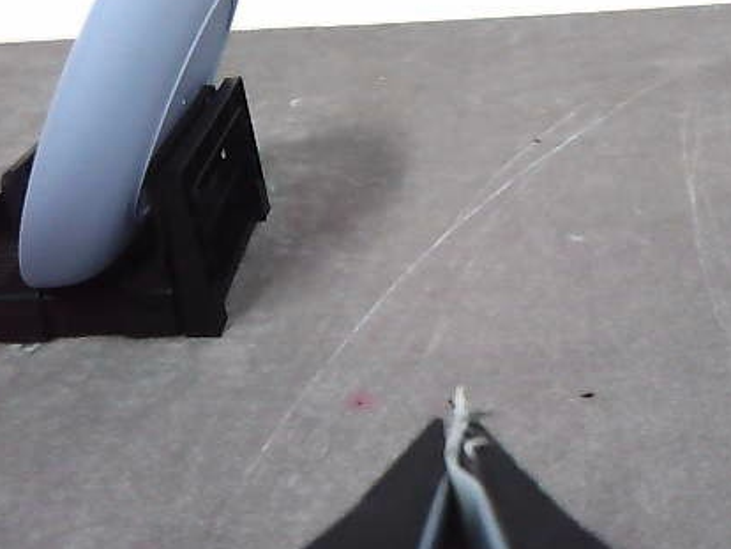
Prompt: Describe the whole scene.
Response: A worn gray surface with pale curved scratches and a few small marks fills most of the view. At the left, a pale blue-gray plate-like object leans upright in a black rack. Dark gripper fingers with pale, frayed-looking material at their tips reach in from the bottom edge.

Prompt: Determine whether the blue plate at 128,96 is positioned at a distance of less than 24 inches from the camera. True or false?
Response: true

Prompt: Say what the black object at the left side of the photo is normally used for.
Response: Holding plates or dishes upright

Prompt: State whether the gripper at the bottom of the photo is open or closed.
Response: Closed, or very nearly closed

Prompt: Which one is farther, camera-wise: pixel 578,542 or pixel 497,415?
Response: pixel 497,415

